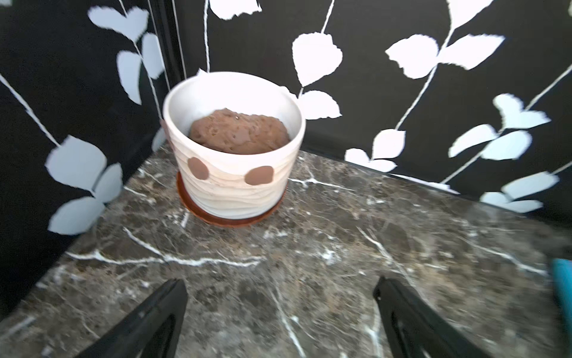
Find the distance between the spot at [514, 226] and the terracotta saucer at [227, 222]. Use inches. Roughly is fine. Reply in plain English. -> It's about 27 inches.
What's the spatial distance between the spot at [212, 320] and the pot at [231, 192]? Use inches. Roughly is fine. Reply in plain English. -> Approximately 7 inches.
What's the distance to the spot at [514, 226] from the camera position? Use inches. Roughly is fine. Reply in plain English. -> Depth: 20 inches.
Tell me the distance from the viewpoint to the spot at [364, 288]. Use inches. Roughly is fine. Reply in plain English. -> Roughly 13 inches from the viewpoint.
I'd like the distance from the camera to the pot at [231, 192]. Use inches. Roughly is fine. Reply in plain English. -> Somewhere near 11 inches.
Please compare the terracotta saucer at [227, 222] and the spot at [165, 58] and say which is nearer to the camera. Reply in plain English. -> It looks like the terracotta saucer at [227, 222] is nearer.
